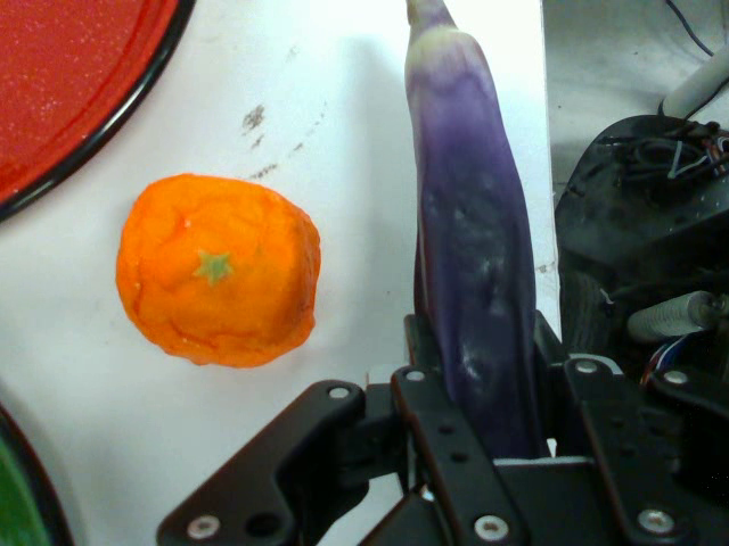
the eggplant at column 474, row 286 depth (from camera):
171 mm
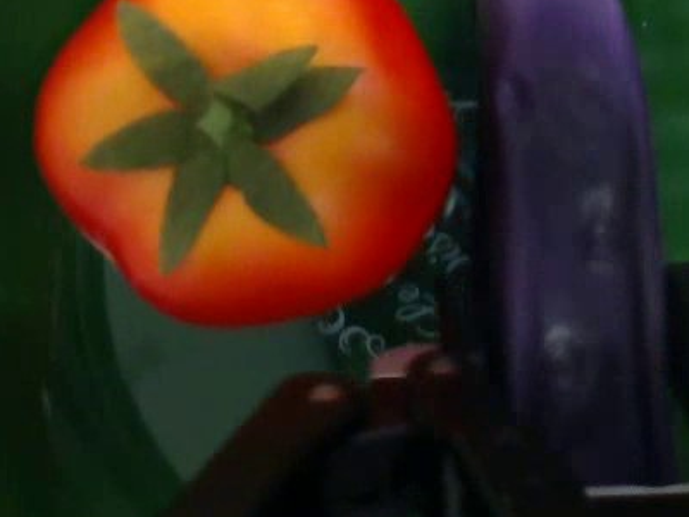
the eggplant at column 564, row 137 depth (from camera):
171 mm
